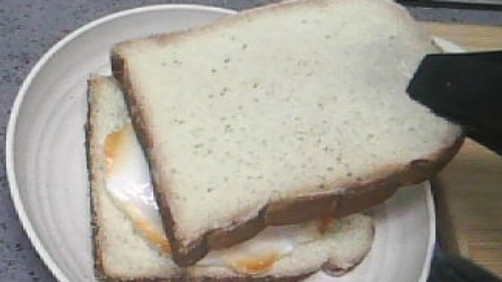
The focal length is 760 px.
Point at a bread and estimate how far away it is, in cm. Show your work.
Location: (276, 118)
Edge pixels: (147, 156), (412, 73)
Span in pixels = √((412 - 147)² + (156 - 73)²) = 278 px
Actual span ≈ 12.3 cm
Distance = focal length · actual span / span in pixels = 760 · 12.3 / 278 = 33.6 cm
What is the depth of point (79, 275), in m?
0.31
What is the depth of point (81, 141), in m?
0.36
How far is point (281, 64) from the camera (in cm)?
34.1
